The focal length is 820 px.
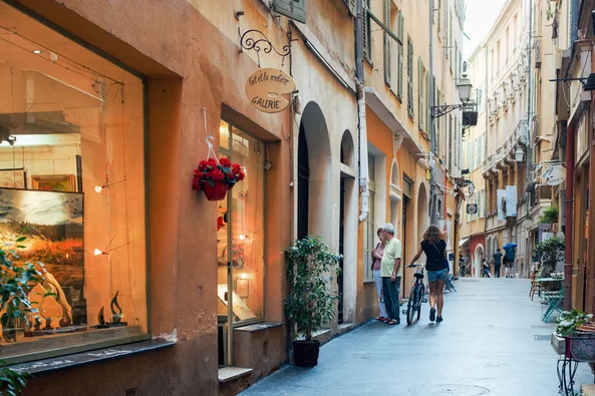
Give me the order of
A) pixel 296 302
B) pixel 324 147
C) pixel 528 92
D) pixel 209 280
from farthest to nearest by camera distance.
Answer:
pixel 528 92 > pixel 324 147 > pixel 296 302 > pixel 209 280

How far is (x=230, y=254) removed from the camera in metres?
8.73

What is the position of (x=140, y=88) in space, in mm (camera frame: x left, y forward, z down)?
(1294, 6774, -904)

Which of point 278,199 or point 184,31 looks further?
point 278,199

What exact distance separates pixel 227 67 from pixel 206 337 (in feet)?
8.45

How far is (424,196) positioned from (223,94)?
18385 mm

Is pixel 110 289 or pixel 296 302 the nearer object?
pixel 110 289

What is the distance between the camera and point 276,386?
8399 millimetres

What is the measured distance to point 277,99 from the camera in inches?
321

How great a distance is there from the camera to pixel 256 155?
9538 mm

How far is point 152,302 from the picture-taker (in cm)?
668

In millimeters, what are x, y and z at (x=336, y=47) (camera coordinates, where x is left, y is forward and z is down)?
(-616, 12906, -2370)

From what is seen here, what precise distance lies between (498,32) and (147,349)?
50.9 m

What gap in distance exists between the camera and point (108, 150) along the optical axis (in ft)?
21.3

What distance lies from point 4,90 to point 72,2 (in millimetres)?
732

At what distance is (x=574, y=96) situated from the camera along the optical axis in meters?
15.5

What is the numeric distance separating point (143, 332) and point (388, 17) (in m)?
12.2

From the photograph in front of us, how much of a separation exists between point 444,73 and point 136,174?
25016 mm

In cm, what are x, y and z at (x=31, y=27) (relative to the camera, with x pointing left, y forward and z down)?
(171, 527, -110)

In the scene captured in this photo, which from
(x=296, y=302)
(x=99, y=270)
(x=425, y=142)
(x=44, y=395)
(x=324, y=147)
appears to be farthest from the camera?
(x=425, y=142)

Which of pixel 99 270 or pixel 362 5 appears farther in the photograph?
pixel 362 5

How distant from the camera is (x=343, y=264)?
1390cm

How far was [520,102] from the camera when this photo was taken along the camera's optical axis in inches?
1722
